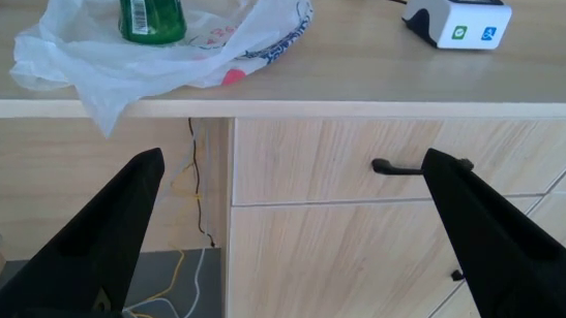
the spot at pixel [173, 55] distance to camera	290 millimeters
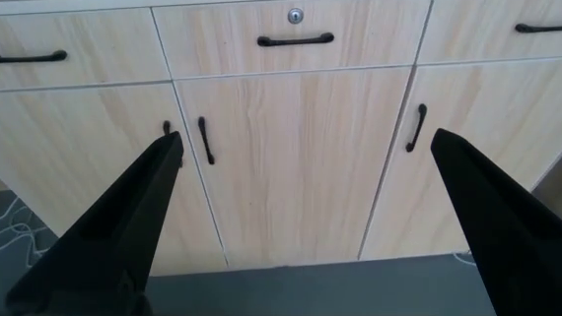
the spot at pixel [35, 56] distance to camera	457 millimeters
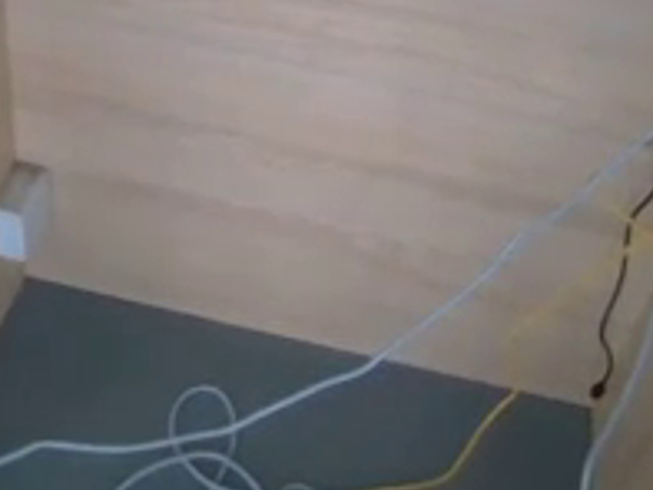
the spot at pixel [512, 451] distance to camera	1248 millimeters
